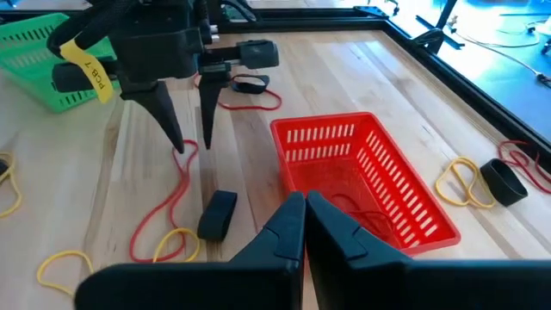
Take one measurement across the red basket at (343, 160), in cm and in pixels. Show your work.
True size: about 16.5 cm
Opposite edges: (273, 122), (445, 213)
Size in pixels = sqrt((445 - 273)^2 + (213 - 122)^2) = 195 px
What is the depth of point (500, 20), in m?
3.38
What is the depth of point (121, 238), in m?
0.24
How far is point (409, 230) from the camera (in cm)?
24.5
